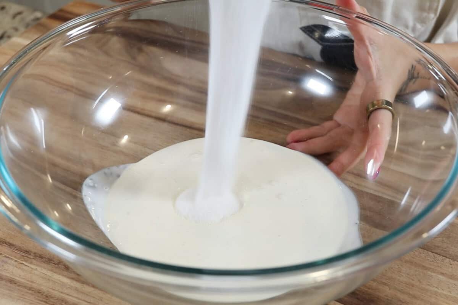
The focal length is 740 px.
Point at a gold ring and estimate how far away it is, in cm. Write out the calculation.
Pixel: (379, 106)
Endpoints: (366, 108), (392, 105)
Apparent span = sqrt((392 - 366)**2 + (108 - 105)**2) = 26 px
Actual span ~ 2.1 cm
Distance from the camera = focal length * actual span / apparent span = 740 * 2.1 / 26 = 59.8 cm
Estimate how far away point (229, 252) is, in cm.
50.2
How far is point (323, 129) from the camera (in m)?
0.61
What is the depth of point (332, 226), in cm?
53.0
